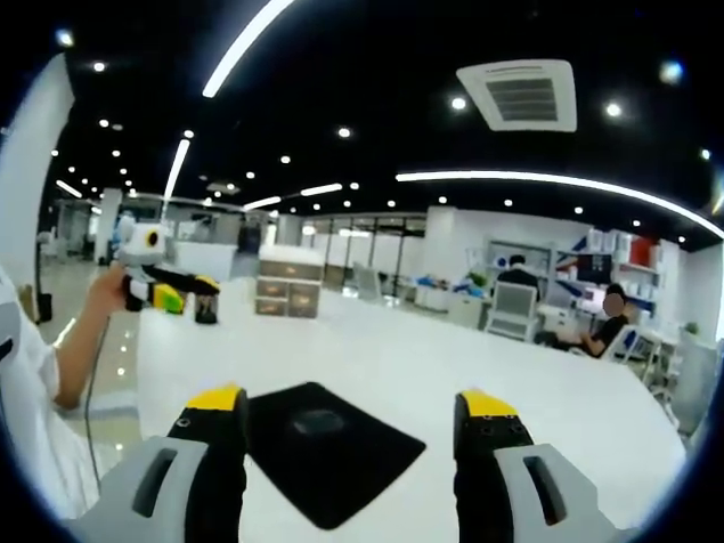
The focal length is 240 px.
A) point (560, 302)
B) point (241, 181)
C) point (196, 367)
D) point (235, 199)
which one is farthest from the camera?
point (235, 199)

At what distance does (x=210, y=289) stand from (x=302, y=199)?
611.5cm

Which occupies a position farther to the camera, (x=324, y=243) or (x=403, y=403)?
(x=324, y=243)

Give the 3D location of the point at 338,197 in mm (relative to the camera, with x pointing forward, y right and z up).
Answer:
(6032, -611, 1905)

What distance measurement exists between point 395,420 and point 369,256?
594.9cm

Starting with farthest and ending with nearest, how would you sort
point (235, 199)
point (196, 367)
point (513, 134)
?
point (235, 199) → point (513, 134) → point (196, 367)

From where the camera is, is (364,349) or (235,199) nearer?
(364,349)

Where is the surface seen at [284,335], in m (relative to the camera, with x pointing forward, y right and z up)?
(0.650, -0.222, -0.184)

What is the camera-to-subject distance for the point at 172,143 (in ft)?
9.800

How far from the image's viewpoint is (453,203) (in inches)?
201.54

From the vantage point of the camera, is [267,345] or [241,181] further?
[241,181]

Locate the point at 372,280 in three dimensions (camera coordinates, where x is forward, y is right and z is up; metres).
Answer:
(2.832, 0.120, -0.100)

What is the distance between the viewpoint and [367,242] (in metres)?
6.300

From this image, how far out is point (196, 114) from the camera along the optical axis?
7.598ft

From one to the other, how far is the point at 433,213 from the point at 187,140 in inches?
211.54

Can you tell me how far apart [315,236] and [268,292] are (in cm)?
558.3

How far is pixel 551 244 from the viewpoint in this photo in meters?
3.611

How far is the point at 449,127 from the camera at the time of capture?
8.288ft

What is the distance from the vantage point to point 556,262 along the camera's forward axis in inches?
142.71

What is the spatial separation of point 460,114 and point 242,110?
278.8 cm

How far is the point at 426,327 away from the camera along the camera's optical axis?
95.1 centimetres

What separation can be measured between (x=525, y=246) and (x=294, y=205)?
18.166ft

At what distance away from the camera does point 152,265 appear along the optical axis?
27.3 centimetres
